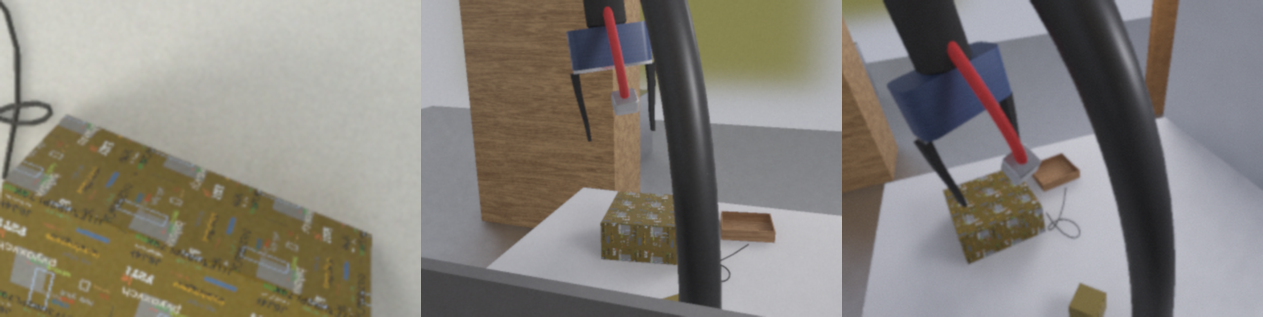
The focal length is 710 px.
point column 412, row 153 camera depth: 39.5 centimetres
point column 156, row 113 distance to camera: 41.6 centimetres
spatial distance point column 412, row 153 to point column 94, row 209: 17.7 centimetres
point column 198, row 220 depth: 37.7 centimetres
point-to-point distance point column 398, row 267–point column 198, row 220: 13.8 centimetres
point column 284, row 210 depth from viewpoint: 41.3 centimetres
